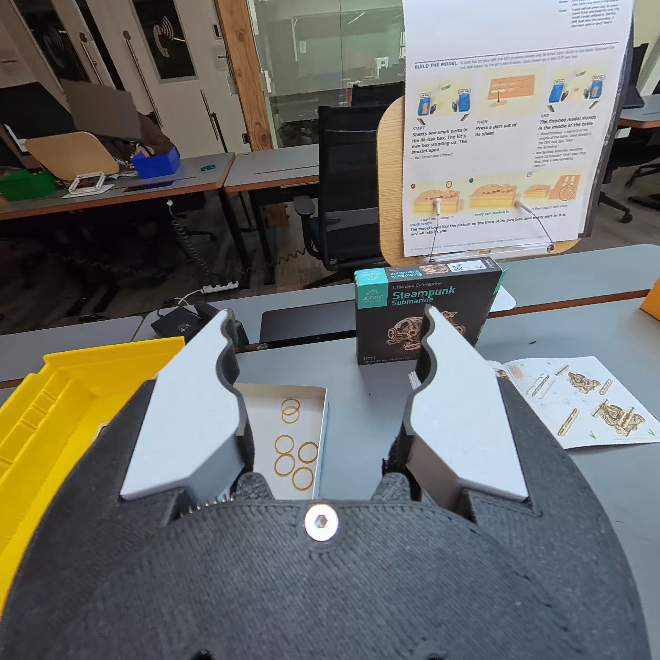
[INFO] distance from camera to the surface at (149, 496): 0.058 m.
[INFO] distance camera to the surface at (226, 8): 1.753 m.
[INFO] the surface at (484, 634) depth value: 0.039 m.
[INFO] camera depth of the surface at (147, 24): 3.015 m.
